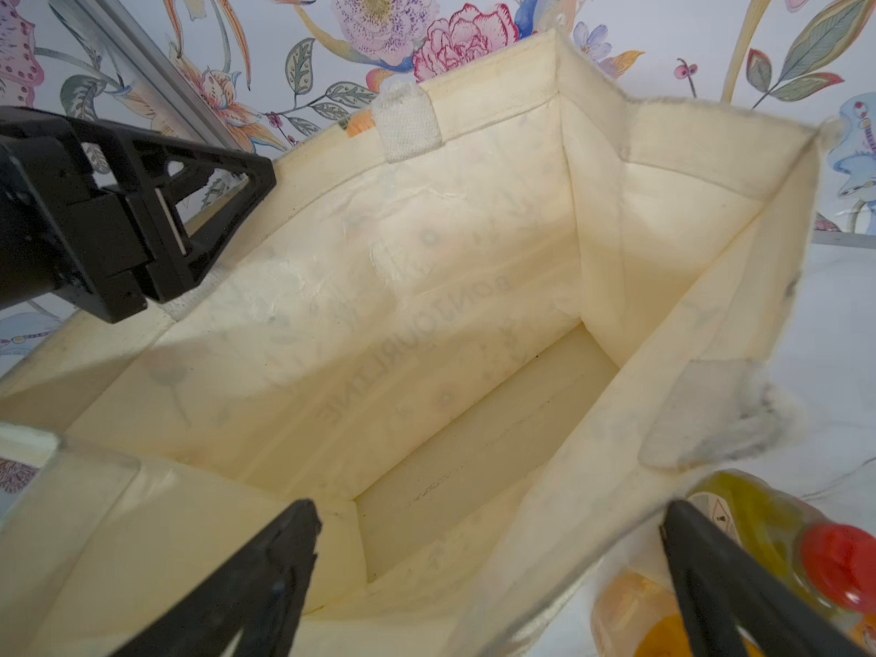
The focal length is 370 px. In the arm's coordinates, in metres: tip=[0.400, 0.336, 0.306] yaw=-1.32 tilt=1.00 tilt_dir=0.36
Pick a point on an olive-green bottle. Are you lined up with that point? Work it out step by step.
Olive-green bottle: pixel (770, 530)
Spot straight below the gripper: (542, 540)
Error right in the image ≈ 0.125 m
Error up in the image ≈ 0.003 m
Image right, in the arm's axes = (cos(yaw), sin(yaw)) = (cos(-1.32), sin(-1.32)) = (0.248, -0.969)
Image up, in the arm's axes = (-sin(yaw), cos(yaw)) = (0.969, 0.248)
Move = error right * image right + error up * image up = 0.125 * (0.248, -0.969) + 0.003 * (0.969, 0.248) = (0.034, -0.120) m
New position = tip + move = (0.400, 0.336) + (0.034, -0.120) = (0.434, 0.216) m
Length of the move = sqrt(0.034^2 + (-0.120)^2) = 0.125 m
Lined up (within 0.02 m)? 0.125 >= 0.02, so no
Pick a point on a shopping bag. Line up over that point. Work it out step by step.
Shopping bag: pixel (428, 284)
Spot straight below the gripper: (542, 540)
Error right in the image ≈ -0.072 m
Error up in the image ≈ 0.163 m
Image right, in the arm's axes = (cos(yaw), sin(yaw)) = (cos(-1.32), sin(-1.32)) = (0.248, -0.969)
Image up, in the arm's axes = (-sin(yaw), cos(yaw)) = (0.969, 0.248)
Move = error right * image right + error up * image up = -0.072 * (0.248, -0.969) + 0.163 * (0.969, 0.248) = (0.140, 0.110) m
New position = tip + move = (0.400, 0.336) + (0.140, 0.110) = (0.540, 0.446) m
Length of the move = sqrt(0.140^2 + 0.110^2) = 0.178 m
Lined up already (within 0.02 m)? 0.178 >= 0.02, so no
